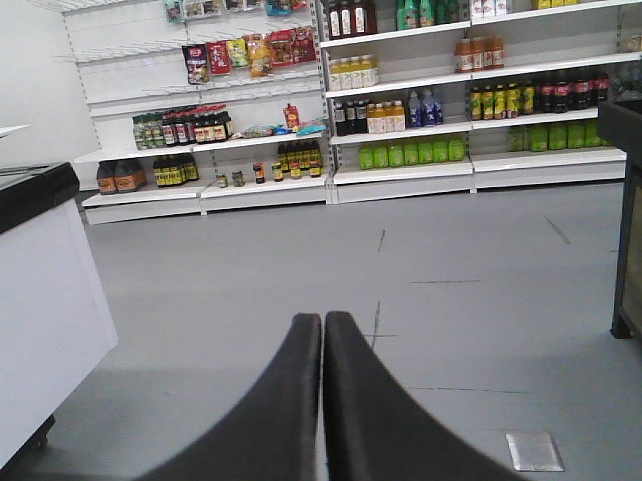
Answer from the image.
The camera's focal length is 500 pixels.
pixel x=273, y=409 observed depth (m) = 0.08
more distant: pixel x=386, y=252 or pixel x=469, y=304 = pixel x=386, y=252
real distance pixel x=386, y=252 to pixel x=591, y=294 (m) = 0.95
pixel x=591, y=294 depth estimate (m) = 1.96
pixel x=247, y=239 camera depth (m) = 3.02
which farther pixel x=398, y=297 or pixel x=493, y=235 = pixel x=493, y=235
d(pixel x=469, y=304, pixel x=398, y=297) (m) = 0.29
